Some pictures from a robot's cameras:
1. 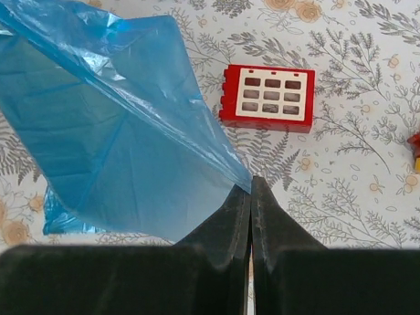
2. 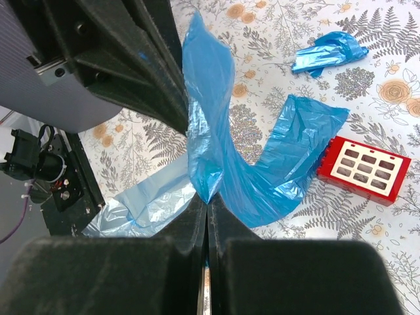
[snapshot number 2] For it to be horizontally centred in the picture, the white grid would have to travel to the left.
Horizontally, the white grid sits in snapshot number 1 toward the right.
